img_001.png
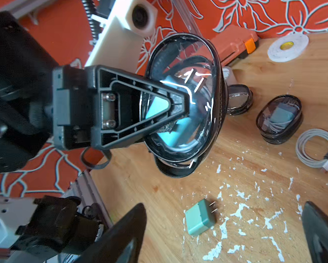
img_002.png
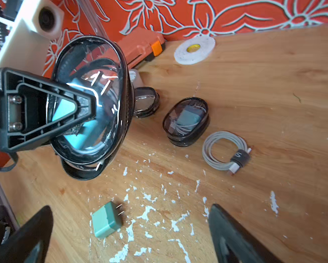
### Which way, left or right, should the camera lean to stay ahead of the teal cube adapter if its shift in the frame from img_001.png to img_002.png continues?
left

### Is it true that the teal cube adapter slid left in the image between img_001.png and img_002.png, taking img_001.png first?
yes

